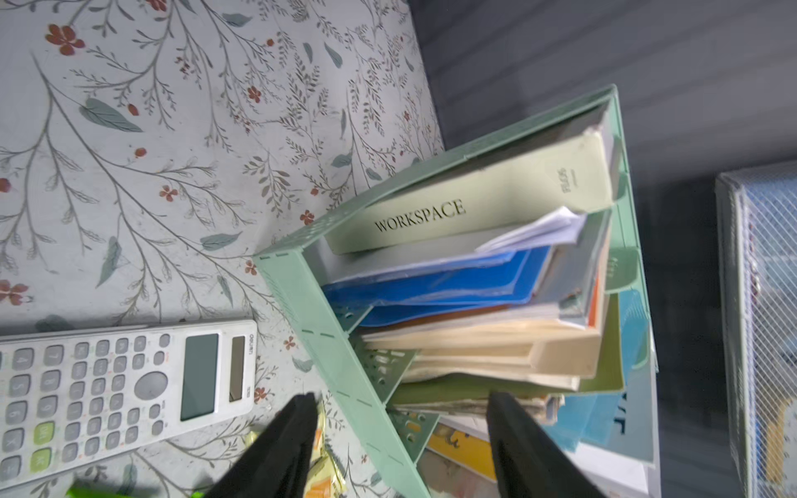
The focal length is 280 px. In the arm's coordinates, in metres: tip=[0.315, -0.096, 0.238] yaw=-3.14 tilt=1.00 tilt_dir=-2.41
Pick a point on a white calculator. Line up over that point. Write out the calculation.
White calculator: at (101, 391)
Spot straight below the gripper: (205, 336)
Offset right in the image ≈ -0.057 m
Offset up in the image ≈ -0.026 m
Image right, in the arm's axes = (cos(yaw), sin(yaw)) = (cos(-3.14), sin(-3.14)) = (-1.000, -0.002)
Image up, in the arm's axes = (-sin(yaw), cos(yaw)) = (0.002, -1.000)
Move = offset right · image right + offset up · image up = -0.057 · (-1.000, -0.002) + (-0.026) · (0.002, -1.000) = (0.057, 0.026) m
New position = tip + move = (0.315, -0.096) + (0.057, 0.026) = (0.372, -0.070) m
Length of the move = √(0.057² + 0.026²) = 0.063 m
Lined up to begin with (within 0.02 m)? 0.063 ≥ 0.02, so no
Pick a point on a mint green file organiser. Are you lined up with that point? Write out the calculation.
Mint green file organiser: at (361, 374)
Spot straight below the gripper: (205, 336)
Offset right in the image ≈ 0.102 m
Offset up in the image ≈ -0.035 m
Image right, in the arm's axes = (cos(yaw), sin(yaw)) = (cos(-3.14), sin(-3.14)) = (-1.000, -0.002)
Image up, in the arm's axes = (-sin(yaw), cos(yaw)) = (0.002, -1.000)
Move = offset right · image right + offset up · image up = 0.102 · (-1.000, -0.002) + (-0.035) · (0.002, -1.000) = (-0.102, 0.035) m
New position = tip + move = (0.315, -0.096) + (-0.102, 0.035) = (0.213, -0.061) m
Length of the move = √((-0.102)² + 0.035²) = 0.108 m
Lined up (within 0.02 m)? 0.108 ≥ 0.02, so no
